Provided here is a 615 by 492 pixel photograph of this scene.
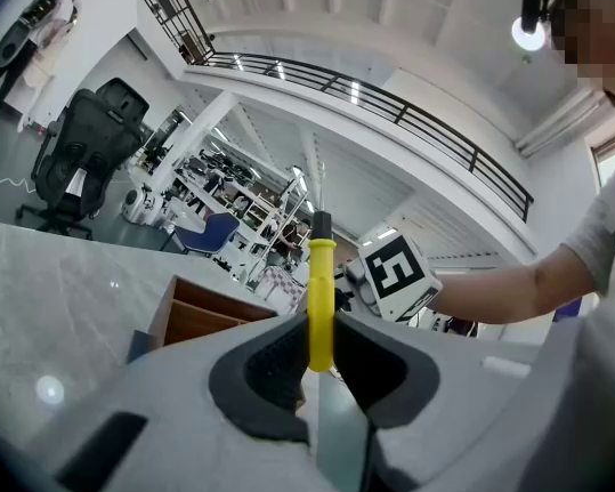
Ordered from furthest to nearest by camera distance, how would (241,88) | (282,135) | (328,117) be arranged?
1. (282,135)
2. (241,88)
3. (328,117)

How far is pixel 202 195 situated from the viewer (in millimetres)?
2282

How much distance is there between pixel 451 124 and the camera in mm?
1941

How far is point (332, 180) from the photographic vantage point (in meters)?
3.858

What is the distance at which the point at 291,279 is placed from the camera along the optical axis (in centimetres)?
251.1

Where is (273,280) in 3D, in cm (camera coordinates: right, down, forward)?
(-49.2, 49.5, 246.5)

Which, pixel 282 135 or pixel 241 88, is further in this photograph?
pixel 282 135

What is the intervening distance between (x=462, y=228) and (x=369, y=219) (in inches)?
98.73

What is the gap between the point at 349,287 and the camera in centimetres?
22.0

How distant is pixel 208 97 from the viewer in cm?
305.6

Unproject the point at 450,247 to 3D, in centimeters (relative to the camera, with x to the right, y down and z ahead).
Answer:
(299.2, 8.6, 297.4)

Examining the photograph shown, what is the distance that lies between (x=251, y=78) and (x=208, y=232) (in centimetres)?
258.0

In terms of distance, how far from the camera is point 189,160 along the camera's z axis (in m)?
2.408

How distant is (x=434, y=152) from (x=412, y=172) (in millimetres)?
405

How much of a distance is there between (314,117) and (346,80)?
122.3cm

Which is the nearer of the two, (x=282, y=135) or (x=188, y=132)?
(x=188, y=132)

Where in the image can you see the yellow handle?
[320, 295]

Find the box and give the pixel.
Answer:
[212, 312]

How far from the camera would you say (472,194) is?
1515mm
